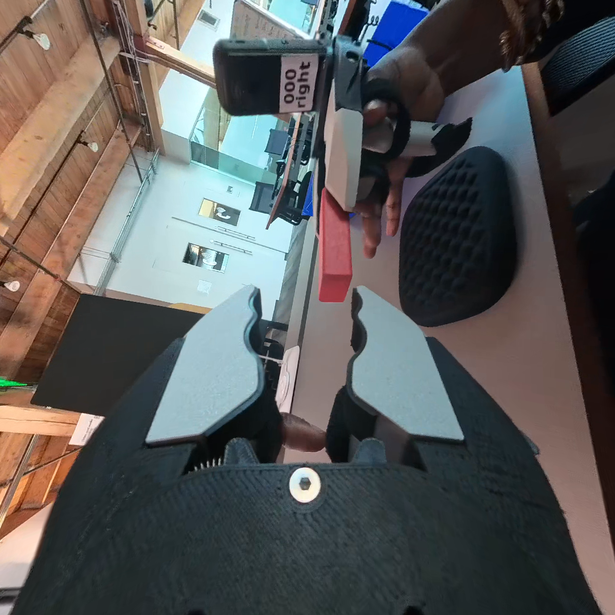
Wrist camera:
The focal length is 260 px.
Could you estimate how far pixel (6, 488) is from the camera?
[A] 3329 millimeters [B] 1741 millimeters
A
What is the depth value of the block at (334, 246)?
[A] 615 millimeters [B] 135 millimeters [C] 289 millimeters [D] 64 millimeters
B
Pick the nearer of pixel (28, 505) and pixel (194, 345).
[A] pixel (28, 505) [B] pixel (194, 345)
B
Please report the distance between the lens and pixel (415, 113).
[A] 213 millimeters [B] 58 millimeters [C] 111 millimeters
A
